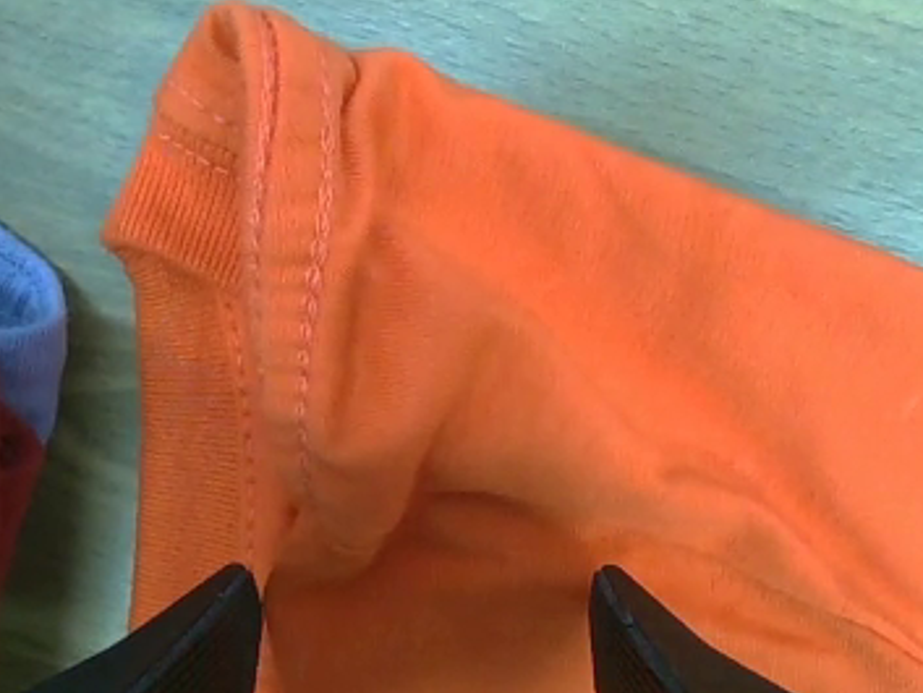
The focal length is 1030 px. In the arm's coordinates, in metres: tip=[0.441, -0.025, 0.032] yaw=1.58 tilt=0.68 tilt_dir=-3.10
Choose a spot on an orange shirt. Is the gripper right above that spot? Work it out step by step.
Orange shirt: at (469, 356)
Going straight down, the gripper lands at: (421, 578)
Error right in the image ≈ 0.007 m
Error up in the image ≈ 0.034 m
Image right, in the arm's axes = (cos(yaw), sin(yaw)) = (cos(1.58), sin(1.58)) = (-0.009, 1.000)
Image up, in the arm's axes = (-sin(yaw), cos(yaw)) = (-1.000, -0.009)
Move = error right × image right + error up × image up = 0.007 × (-0.009, 1.000) + 0.034 × (-1.000, -0.009) = (-0.034, 0.007) m
Target = tip + move = (0.441, -0.025) + (-0.034, 0.007) = (0.407, -0.018) m
Length of the move = √((-0.034)² + 0.007²) = 0.035 m
Lined up (within 0.02 m)? 0.035 ≥ 0.02, so no
